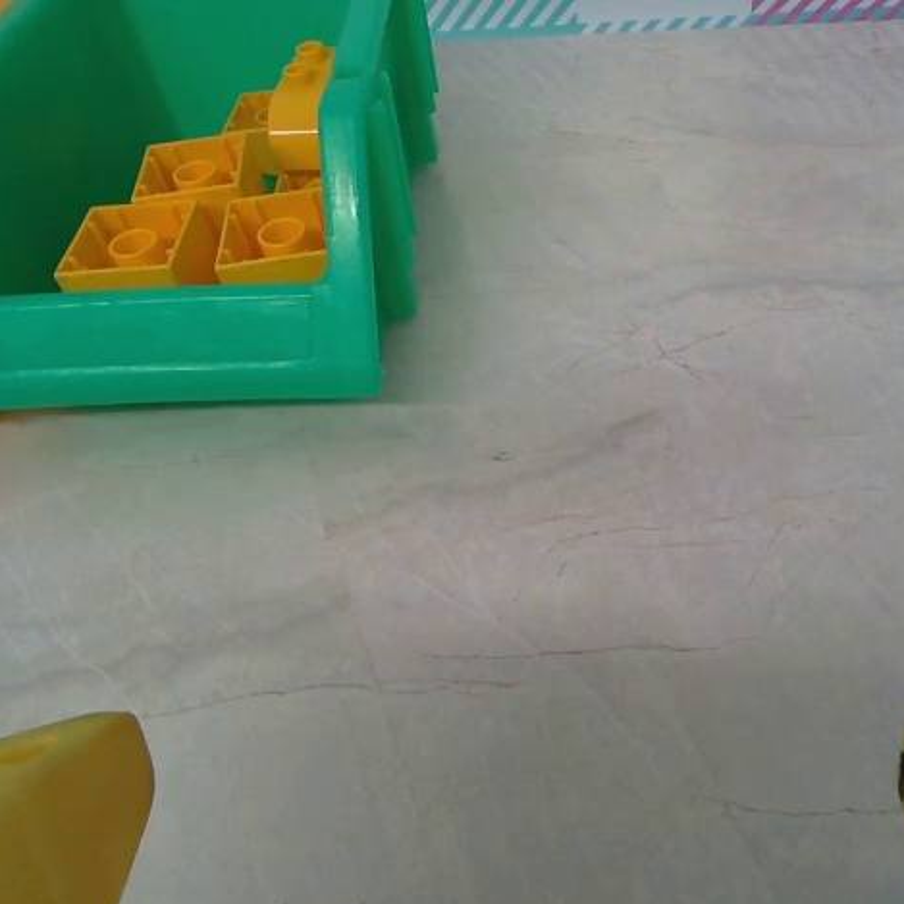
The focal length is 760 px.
Input: left or right to line up w/ the green bin at (157, 355)?
Output: Relative to my fingers, the green bin at (157, 355) is on my left.
Input: 0.09 m forward along the gripper axis — would that still leave it short of the green bin at (157, 355)? Answer yes or no.
Output: yes
Input: To aim straight at the green bin at (157, 355), how far up or down in the end effector's frame should the gripper travel?
Output: The TCP, moving up or down in the tool frame to center on the green bin at (157, 355), needs to go 0.013 m up.
